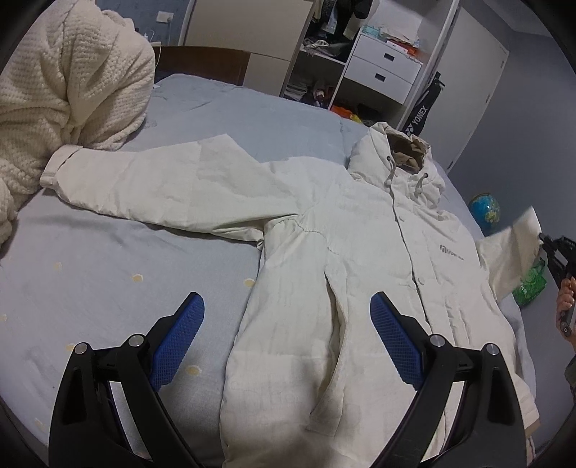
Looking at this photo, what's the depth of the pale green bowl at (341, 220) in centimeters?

This image doesn't seem to have a pale green bowl in it.

The bed at (108, 259) — depth in centimeters?

~19.8 cm

